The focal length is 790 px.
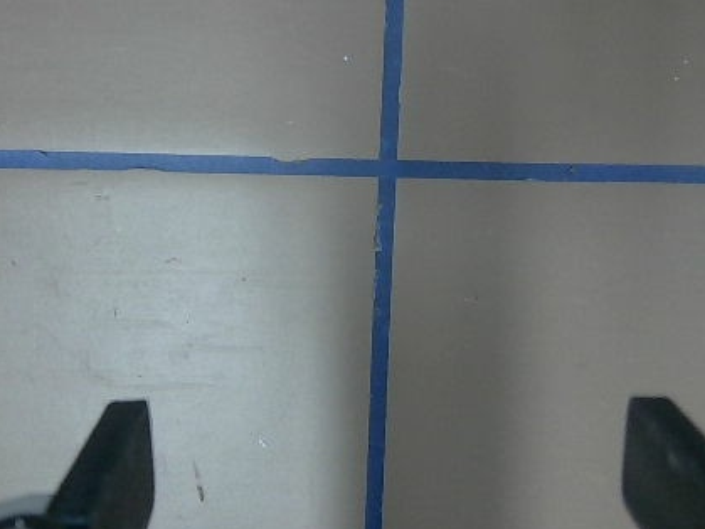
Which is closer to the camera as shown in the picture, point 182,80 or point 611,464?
point 182,80

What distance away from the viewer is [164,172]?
0.424 metres

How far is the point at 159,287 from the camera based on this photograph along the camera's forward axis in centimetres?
43.7

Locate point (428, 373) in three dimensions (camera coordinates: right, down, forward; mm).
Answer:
(43, 61, 452)

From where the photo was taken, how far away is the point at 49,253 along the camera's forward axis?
0.431 metres

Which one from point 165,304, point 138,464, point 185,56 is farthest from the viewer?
point 165,304

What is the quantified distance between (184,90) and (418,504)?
271 millimetres

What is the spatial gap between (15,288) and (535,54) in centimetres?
31.2

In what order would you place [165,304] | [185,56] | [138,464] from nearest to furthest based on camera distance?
[138,464] < [185,56] < [165,304]

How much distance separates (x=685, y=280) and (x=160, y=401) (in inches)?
11.94

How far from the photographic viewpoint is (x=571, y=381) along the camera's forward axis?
0.455 m

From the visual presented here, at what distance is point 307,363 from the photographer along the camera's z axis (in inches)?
17.66

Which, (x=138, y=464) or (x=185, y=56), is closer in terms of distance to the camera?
(x=138, y=464)

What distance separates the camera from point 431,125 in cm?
42.4

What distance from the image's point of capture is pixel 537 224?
1.432 ft

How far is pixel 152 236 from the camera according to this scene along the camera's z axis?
0.431 m

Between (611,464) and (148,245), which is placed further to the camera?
(611,464)

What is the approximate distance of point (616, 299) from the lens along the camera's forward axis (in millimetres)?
446

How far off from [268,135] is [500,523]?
26.2 centimetres

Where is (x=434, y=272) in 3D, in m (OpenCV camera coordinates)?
(0.046, 0.004, 0.440)

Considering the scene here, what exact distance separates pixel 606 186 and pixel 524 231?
0.167 ft

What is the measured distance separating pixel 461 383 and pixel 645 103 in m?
0.183

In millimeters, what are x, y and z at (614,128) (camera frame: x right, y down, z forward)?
(142, -73, 427)
